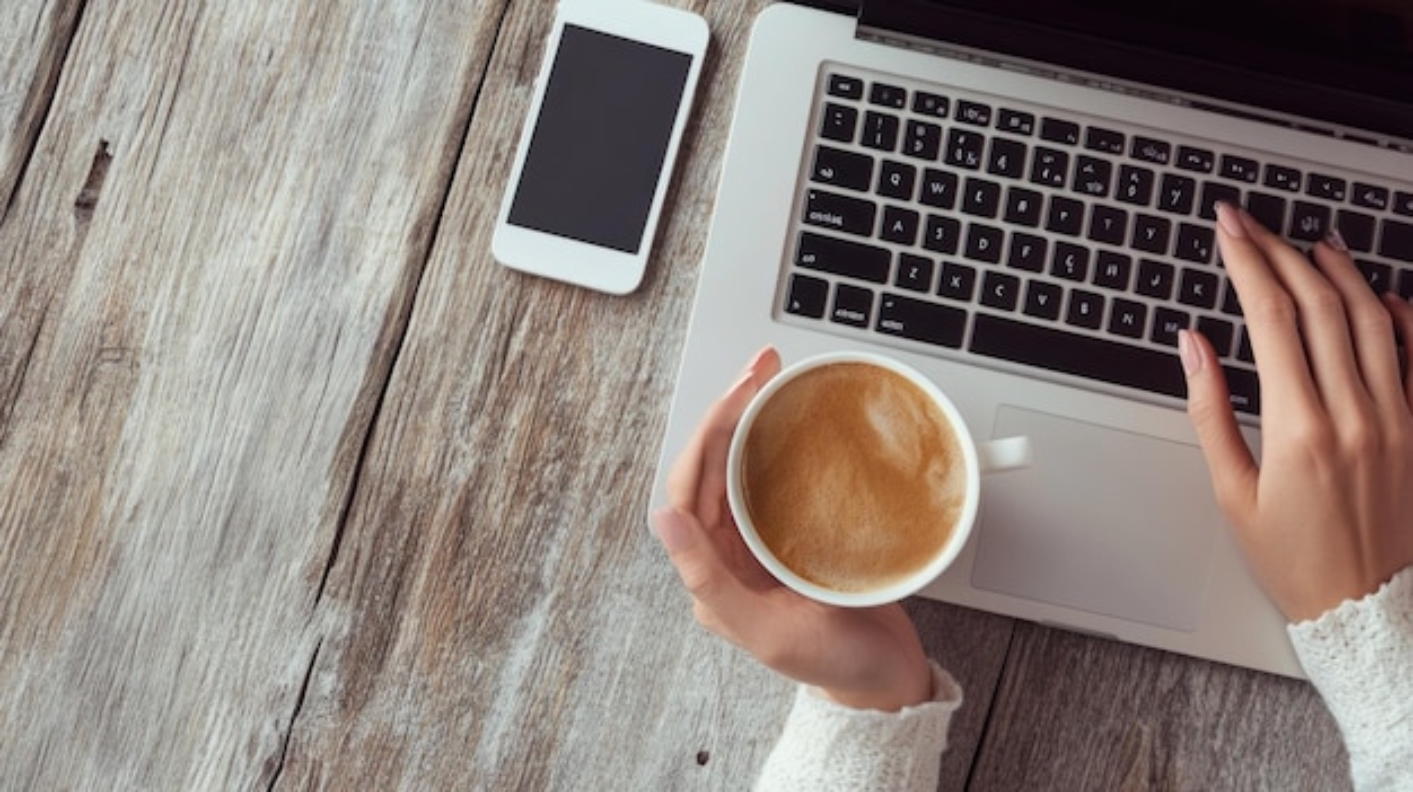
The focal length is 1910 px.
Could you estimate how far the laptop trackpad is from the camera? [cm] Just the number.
79.7
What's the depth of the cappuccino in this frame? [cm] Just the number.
75.0
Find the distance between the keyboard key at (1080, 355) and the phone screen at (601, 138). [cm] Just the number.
22.6
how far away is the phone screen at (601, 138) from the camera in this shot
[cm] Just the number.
83.4
